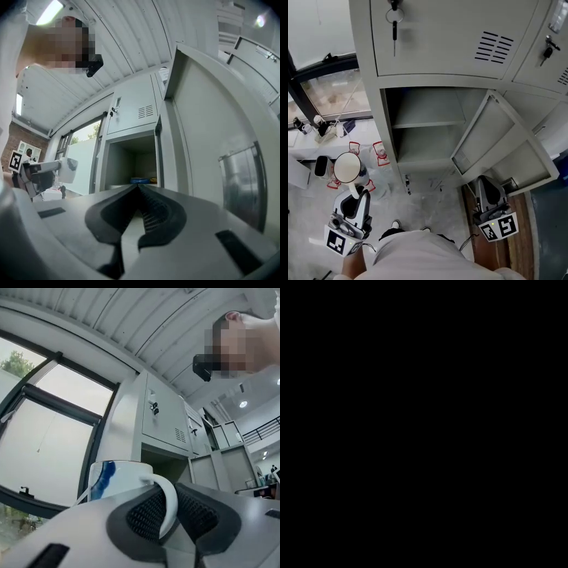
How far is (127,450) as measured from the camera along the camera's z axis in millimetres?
306

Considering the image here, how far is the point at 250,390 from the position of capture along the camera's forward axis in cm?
286.2

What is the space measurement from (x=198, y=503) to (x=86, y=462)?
0.928m

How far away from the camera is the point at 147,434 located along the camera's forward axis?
0.342m

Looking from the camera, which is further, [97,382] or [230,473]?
[97,382]

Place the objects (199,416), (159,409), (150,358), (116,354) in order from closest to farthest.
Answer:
1. (159,409)
2. (199,416)
3. (116,354)
4. (150,358)

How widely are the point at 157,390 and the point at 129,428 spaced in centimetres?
29.0

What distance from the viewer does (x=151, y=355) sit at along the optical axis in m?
1.387

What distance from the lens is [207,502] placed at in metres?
0.052

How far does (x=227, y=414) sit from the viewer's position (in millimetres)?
4224

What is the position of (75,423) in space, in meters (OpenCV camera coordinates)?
(-0.588, -0.047, 0.921)

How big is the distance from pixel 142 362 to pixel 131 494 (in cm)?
170.8

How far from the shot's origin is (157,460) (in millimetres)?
509

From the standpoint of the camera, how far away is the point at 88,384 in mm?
1248

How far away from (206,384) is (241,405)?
14.121 ft

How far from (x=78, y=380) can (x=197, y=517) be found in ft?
4.967

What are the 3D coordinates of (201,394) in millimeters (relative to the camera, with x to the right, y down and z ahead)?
(1108, -656, 1665)

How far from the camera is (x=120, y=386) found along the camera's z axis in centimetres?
132.7

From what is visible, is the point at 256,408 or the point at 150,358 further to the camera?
the point at 256,408

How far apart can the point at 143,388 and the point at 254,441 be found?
659.7 cm

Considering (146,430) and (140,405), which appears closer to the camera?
(146,430)

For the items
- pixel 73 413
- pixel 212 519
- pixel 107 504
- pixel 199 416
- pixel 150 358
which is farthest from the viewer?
pixel 150 358

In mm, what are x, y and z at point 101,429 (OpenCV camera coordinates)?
(-358, 11, 1000)
